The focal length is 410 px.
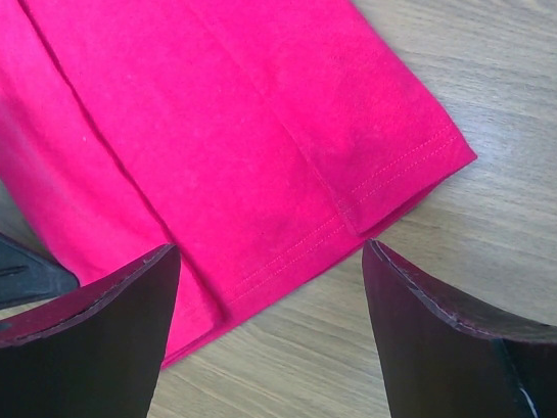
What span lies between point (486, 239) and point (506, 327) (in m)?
0.157

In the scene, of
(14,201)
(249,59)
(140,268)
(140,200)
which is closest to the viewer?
(140,268)

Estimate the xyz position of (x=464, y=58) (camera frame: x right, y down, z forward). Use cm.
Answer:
(9.6, -7.8, 20.5)

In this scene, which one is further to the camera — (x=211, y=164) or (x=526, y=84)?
(x=211, y=164)

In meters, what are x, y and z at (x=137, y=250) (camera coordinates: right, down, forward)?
(-0.096, 0.029, 0.278)

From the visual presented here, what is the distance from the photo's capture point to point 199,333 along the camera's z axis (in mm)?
262

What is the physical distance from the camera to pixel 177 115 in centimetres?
25.9

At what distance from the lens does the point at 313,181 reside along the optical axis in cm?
23.9

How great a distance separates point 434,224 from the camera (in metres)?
0.218

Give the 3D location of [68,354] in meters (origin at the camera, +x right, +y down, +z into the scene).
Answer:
(-0.039, 0.027, 0.075)

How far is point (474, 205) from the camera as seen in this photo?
8.30 inches

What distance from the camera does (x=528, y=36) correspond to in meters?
0.194

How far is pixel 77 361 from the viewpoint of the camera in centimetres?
7.8

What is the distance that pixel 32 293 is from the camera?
0.281 meters

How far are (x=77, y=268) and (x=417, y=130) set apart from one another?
25.4cm

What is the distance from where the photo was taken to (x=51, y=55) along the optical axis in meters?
0.295

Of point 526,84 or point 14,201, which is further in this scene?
point 14,201

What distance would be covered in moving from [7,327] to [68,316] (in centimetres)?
1.0

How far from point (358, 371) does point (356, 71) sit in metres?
0.174

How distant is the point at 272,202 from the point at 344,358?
4.05 inches

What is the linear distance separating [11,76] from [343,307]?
0.299 metres

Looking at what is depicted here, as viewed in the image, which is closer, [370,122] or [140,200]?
[370,122]

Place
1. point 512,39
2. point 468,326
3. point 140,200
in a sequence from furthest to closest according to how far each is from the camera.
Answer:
1. point 140,200
2. point 512,39
3. point 468,326
